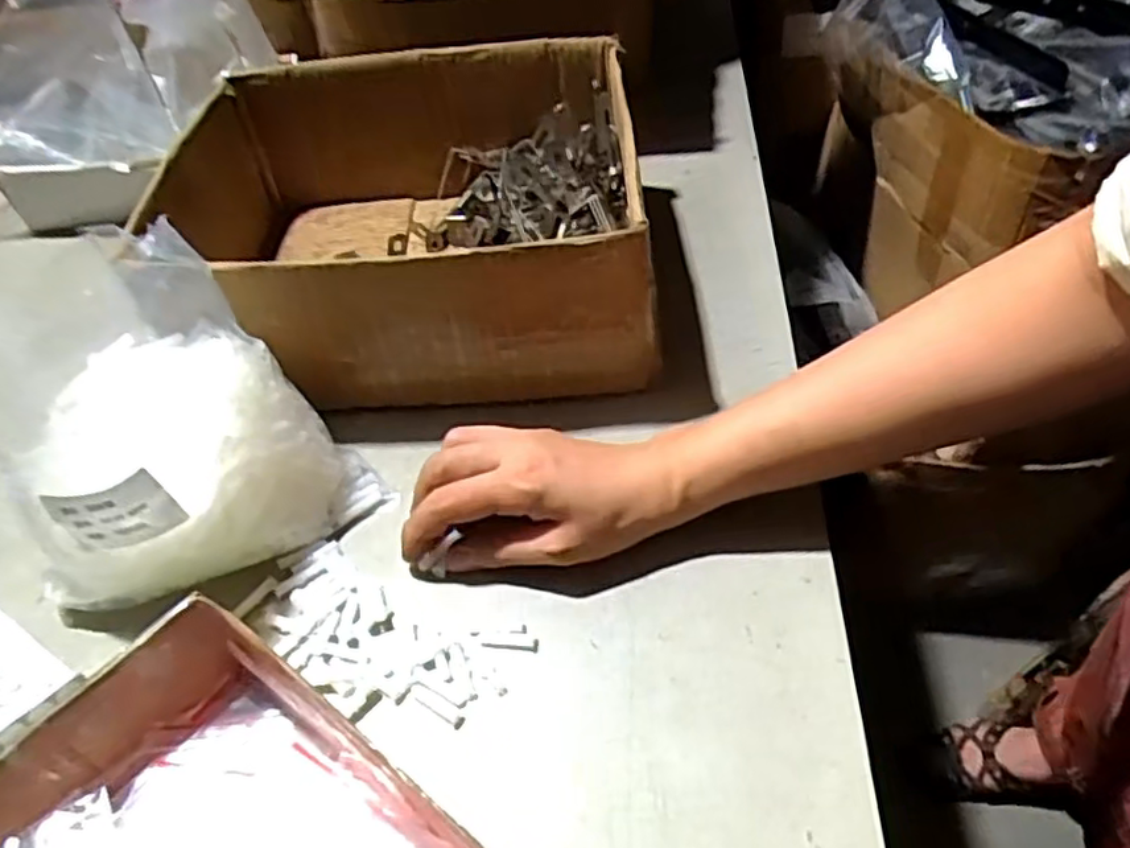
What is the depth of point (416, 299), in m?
0.525
